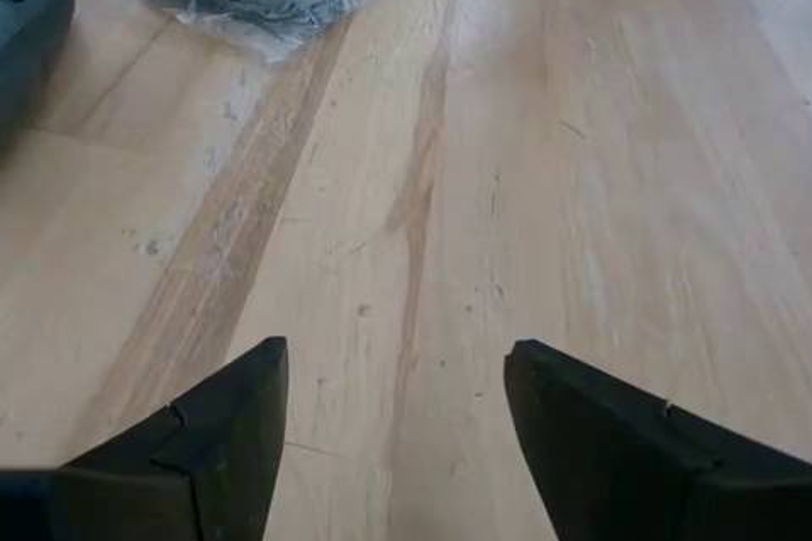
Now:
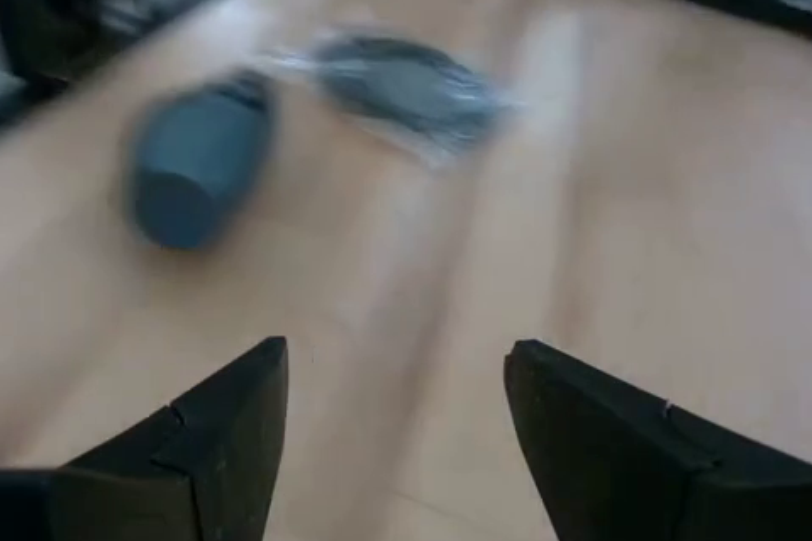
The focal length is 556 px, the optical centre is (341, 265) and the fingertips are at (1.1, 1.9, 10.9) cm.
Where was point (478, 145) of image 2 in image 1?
[331, 33]
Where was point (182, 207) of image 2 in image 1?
out of view
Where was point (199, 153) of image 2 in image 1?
out of view
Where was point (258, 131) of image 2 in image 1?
[14, 29]
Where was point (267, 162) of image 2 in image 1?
[58, 65]
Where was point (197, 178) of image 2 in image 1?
out of view
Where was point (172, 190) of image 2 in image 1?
out of view
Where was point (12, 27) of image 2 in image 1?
out of view
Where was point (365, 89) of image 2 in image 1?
out of view
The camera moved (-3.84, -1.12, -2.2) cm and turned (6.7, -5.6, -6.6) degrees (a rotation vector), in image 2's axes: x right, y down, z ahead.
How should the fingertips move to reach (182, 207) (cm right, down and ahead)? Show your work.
In image 1: out of view, so can't triangulate
Depth by eye ≈ 16.3 cm
Right of the camera = (x − centre x) × depth ÷ focal length = (182 − 341) × 16.3 ÷ 556 = -4.7 cm
Down from the camera = (y − centre y) × depth ÷ focal length = (207 − 265) × 16.3 ÷ 556 = -1.7 cm
Offset = (right, down, depth) − fingertips = (-4.7, -1.7, 16.3) − (1.1, 1.9, 10.9) = (-5.8, -3.6, 5.4) cm
Between the fingers? no
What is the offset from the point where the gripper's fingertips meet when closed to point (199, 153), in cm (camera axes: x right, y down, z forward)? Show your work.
In image 1: out of view, so can't triangulate
Depth by eye ≈ 16.2 cm
Right of the camera = (x − centre x) × depth ÷ focal length = (199 − 341) × 16.2 ÷ 556 = -4.1 cm
Down from the camera = (y − centre y) × depth ÷ focal length = (153 − 265) × 16.2 ÷ 556 = -3.3 cm
Offset = (right, down, depth) − fingertips = (-4.1, -3.3, 16.2) − (1.1, 1.9, 10.9) = (-5.2, -5.2, 5.3) cm
Between the fingers? no
